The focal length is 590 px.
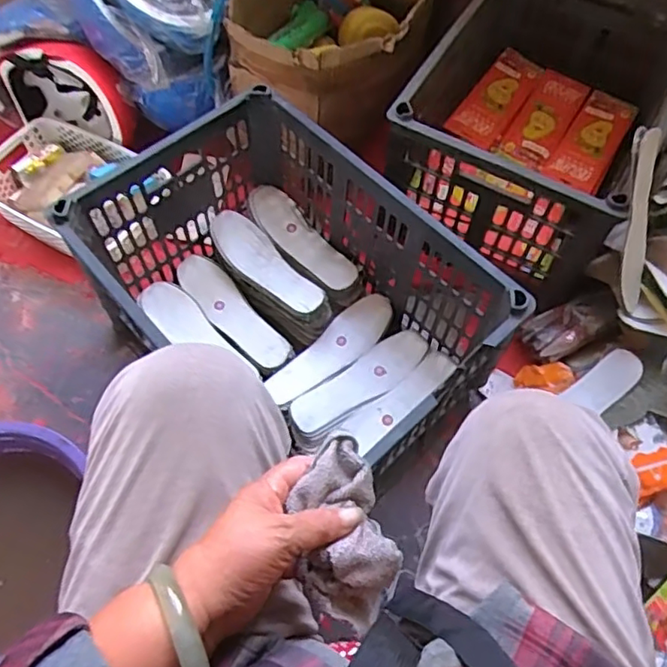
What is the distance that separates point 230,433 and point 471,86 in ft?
2.925

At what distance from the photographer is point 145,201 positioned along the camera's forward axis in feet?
2.651

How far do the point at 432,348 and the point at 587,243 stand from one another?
26.7 cm

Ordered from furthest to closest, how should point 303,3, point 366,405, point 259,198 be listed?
point 303,3
point 259,198
point 366,405

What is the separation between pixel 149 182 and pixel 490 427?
0.556m

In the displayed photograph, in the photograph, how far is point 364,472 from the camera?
404 millimetres

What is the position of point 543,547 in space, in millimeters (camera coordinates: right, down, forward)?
(147, 150, 414)

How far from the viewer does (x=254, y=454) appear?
443mm

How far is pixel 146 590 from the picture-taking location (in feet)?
1.119

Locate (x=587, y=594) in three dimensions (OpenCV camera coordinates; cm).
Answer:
(17.0, 17.5, 39.7)

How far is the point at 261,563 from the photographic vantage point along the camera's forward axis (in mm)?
348

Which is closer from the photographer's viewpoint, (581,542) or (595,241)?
(581,542)

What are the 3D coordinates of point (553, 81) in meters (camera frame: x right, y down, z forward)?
(0.419, -0.479, 1.121)

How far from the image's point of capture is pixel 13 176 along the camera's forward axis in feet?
3.343

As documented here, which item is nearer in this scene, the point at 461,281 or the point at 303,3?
the point at 461,281

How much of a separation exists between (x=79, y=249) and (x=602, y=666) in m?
0.646

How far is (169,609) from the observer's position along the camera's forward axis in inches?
12.98

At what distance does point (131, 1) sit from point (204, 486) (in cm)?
78.3

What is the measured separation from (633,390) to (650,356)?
5.1cm

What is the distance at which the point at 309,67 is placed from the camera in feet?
2.805

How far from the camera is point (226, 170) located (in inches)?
34.12

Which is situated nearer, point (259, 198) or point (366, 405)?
point (366, 405)

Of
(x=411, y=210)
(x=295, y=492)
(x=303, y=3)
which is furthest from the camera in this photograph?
(x=303, y=3)
